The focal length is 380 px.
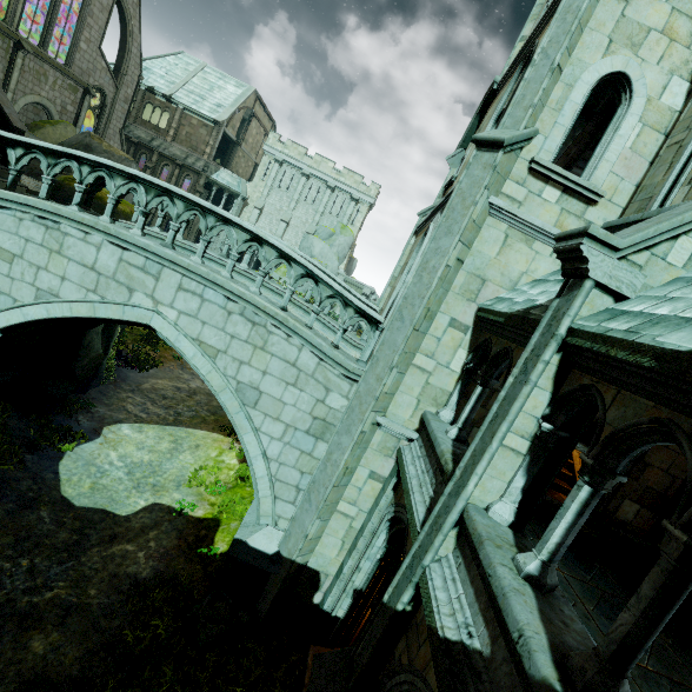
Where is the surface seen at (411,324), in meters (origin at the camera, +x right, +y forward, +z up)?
(1.24, 7.03, 0.41)

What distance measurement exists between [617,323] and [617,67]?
6.06 metres

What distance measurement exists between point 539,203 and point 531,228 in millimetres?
503

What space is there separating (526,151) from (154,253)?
742 cm

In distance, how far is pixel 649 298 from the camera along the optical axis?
3670 millimetres

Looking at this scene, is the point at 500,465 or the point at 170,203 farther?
the point at 170,203

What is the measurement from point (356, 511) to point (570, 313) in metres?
6.26

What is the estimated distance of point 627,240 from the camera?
3663mm

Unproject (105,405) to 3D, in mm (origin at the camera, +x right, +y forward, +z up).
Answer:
(-8648, 13854, -2143)

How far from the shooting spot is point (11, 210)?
25.7 feet

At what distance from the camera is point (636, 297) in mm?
3861

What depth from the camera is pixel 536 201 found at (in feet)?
22.9

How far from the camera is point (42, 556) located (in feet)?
27.4

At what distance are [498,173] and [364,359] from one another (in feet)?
14.3

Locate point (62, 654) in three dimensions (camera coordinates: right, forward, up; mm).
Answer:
(-5061, 6902, -5538)

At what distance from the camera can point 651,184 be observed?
6305 millimetres

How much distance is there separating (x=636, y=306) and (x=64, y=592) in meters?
11.0

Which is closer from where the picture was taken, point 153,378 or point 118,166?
point 118,166

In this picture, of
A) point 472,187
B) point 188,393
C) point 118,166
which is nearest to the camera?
point 472,187

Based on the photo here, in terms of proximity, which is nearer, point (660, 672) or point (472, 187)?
point (660, 672)

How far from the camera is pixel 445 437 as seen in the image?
6.43 metres

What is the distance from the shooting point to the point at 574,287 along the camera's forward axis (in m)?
4.09

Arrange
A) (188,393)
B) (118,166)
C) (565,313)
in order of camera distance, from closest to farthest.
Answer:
(565,313), (118,166), (188,393)
